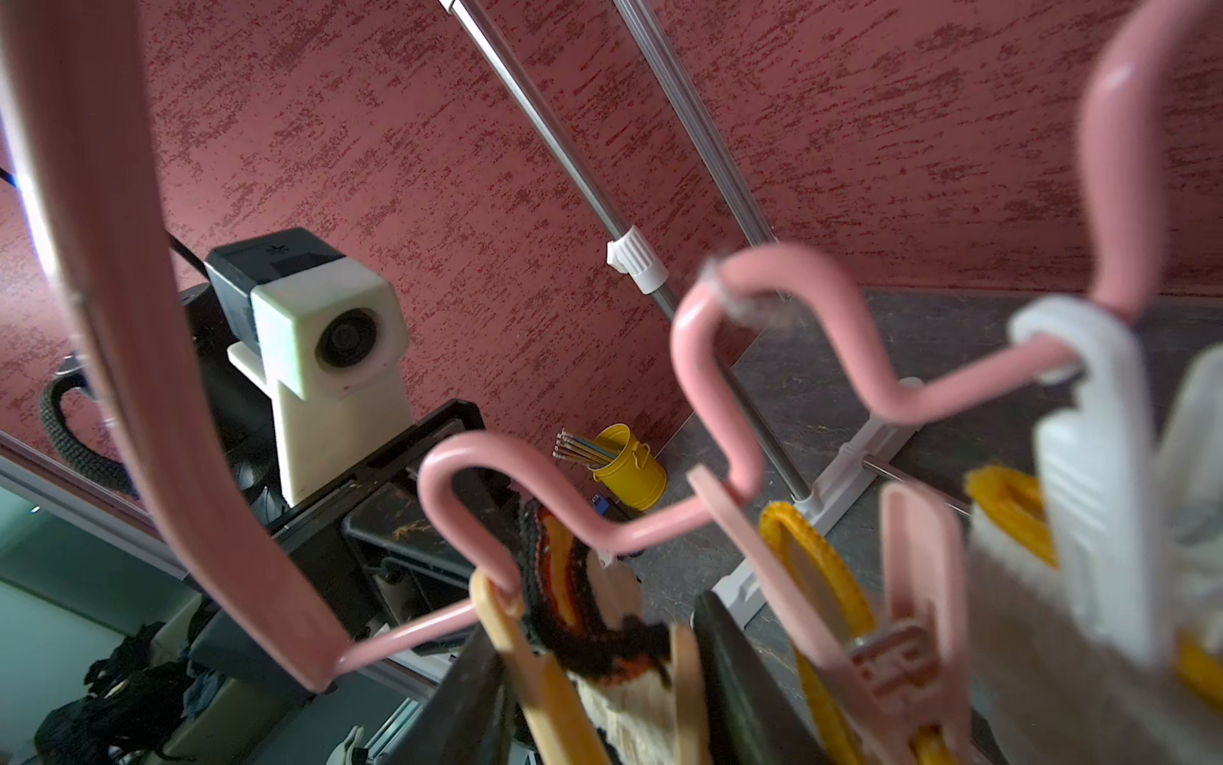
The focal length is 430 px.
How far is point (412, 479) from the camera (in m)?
0.160
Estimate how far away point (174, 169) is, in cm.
53.9
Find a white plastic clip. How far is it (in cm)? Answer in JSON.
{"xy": [630, 253], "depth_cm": 36.0}
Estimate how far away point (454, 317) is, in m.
0.699
